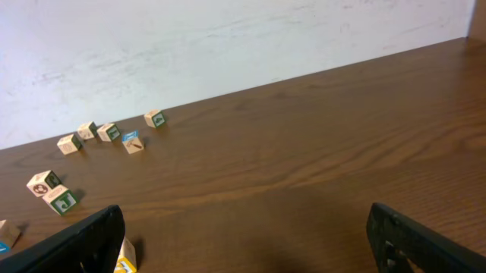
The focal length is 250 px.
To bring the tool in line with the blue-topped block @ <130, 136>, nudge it left.
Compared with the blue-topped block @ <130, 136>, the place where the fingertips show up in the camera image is lower.
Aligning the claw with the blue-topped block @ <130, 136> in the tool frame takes 8.2 inches to the left and 4.8 inches down.
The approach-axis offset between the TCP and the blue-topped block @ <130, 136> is 13.6 inches.
